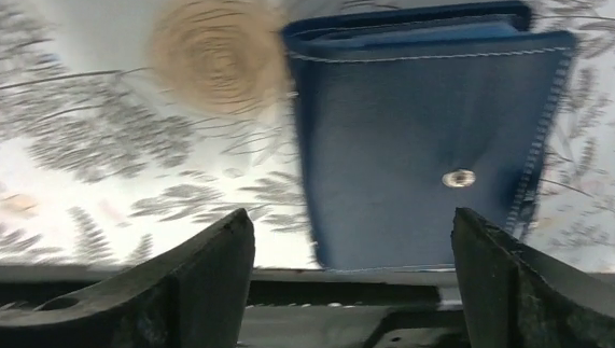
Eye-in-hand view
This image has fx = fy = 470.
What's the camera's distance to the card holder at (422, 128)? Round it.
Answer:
14 cm
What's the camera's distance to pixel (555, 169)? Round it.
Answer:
19 cm
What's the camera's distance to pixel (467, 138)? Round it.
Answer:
14 cm
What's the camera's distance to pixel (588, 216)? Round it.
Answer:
22 cm
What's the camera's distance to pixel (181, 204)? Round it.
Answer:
18 cm
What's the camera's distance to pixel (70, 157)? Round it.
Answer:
16 cm
